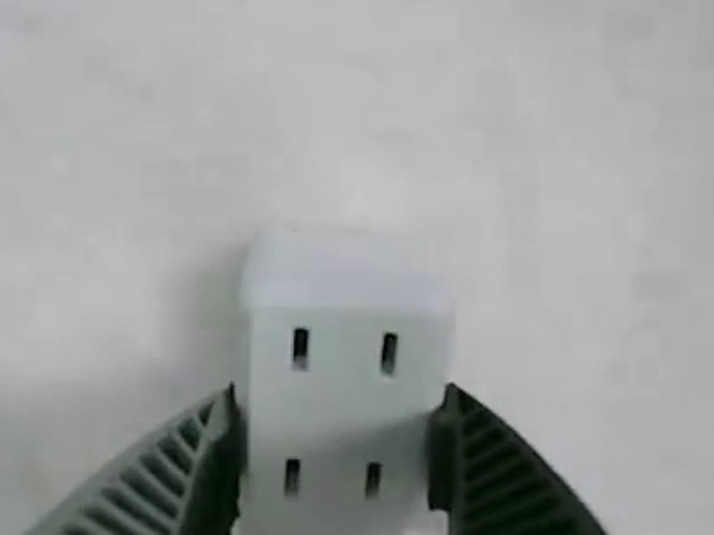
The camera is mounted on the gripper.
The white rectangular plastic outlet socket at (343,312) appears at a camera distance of 0.11 metres.
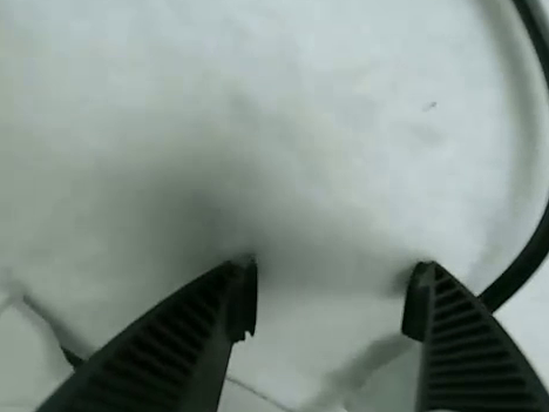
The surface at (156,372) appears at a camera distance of 0.09 metres.
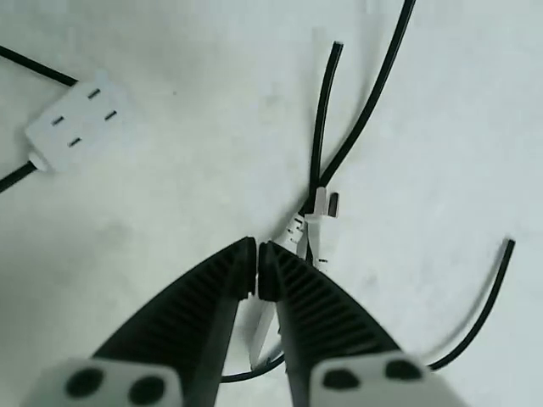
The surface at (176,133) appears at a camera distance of 0.22 metres.
